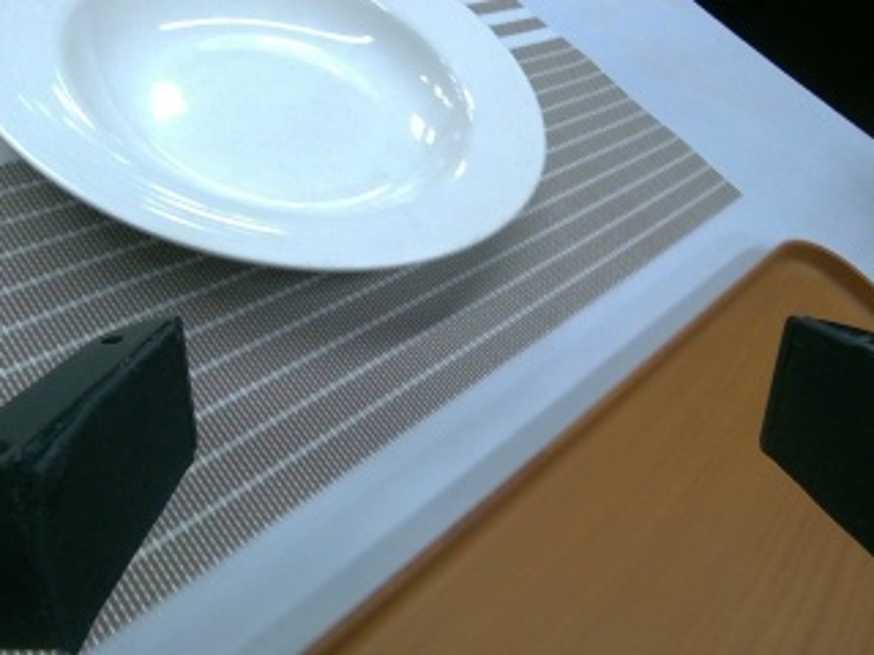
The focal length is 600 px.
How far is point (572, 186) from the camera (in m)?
0.29
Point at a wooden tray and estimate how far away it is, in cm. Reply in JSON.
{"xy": [651, 547], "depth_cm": 19.0}
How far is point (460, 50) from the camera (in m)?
0.27
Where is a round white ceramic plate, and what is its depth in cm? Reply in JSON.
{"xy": [301, 132], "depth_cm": 24.5}
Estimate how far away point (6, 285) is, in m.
0.18
